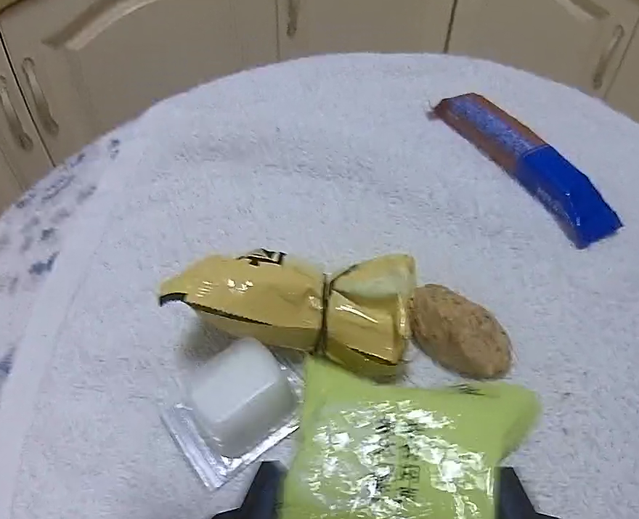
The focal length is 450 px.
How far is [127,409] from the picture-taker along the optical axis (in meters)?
0.14

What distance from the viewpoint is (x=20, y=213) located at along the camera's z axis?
0.21 m

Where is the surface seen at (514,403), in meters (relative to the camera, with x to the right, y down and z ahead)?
(0.054, 0.039, 0.114)

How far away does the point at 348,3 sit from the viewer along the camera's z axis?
75.8 cm

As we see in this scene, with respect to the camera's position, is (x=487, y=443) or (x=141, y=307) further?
(x=141, y=307)

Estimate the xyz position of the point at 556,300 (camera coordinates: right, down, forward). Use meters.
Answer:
(0.093, 0.013, 0.161)

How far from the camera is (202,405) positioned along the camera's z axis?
12.5cm

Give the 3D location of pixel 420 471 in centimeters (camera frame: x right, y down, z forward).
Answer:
(2.3, 4.9, 9.6)

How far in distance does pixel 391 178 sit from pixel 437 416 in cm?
12.3

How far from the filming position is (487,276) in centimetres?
16.8

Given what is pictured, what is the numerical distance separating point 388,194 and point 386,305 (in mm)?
76

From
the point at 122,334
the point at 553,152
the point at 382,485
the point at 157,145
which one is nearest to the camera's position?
the point at 382,485

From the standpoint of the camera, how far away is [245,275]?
5.33 inches

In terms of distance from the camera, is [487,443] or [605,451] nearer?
[487,443]

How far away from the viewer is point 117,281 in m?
0.17

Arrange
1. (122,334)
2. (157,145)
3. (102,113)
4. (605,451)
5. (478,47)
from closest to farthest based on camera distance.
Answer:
(605,451)
(122,334)
(157,145)
(102,113)
(478,47)

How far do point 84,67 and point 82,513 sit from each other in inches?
26.33

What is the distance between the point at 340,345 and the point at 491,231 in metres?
0.09

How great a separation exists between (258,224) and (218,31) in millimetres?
631

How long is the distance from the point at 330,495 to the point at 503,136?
18.2 centimetres

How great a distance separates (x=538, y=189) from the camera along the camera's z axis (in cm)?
19.1

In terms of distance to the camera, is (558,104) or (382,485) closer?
(382,485)

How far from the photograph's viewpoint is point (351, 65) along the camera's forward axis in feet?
0.90
